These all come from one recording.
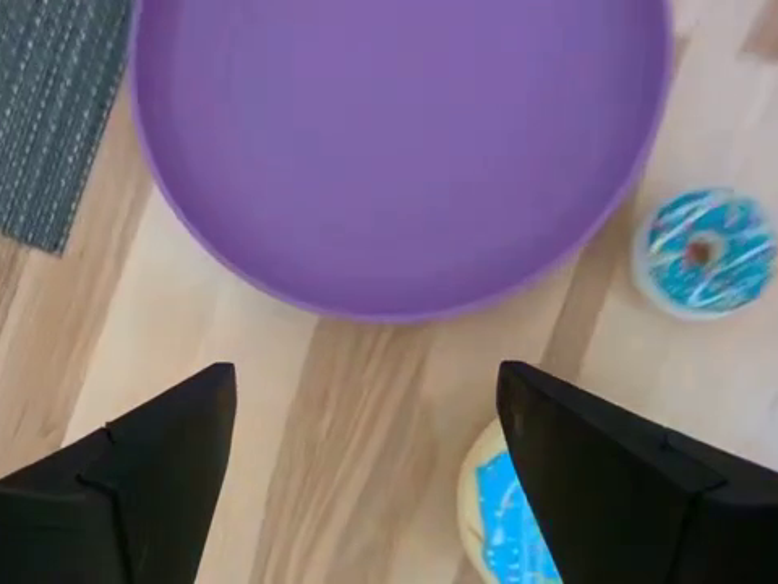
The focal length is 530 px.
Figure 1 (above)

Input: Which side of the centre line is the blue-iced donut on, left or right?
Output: right
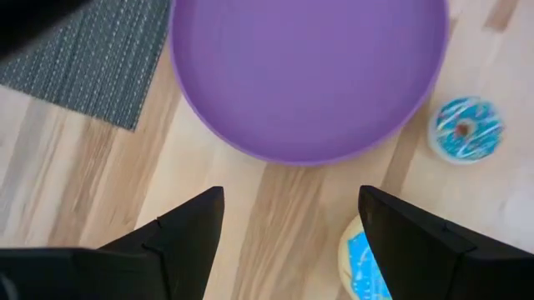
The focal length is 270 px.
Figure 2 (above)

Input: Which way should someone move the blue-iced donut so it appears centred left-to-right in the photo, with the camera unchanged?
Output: left
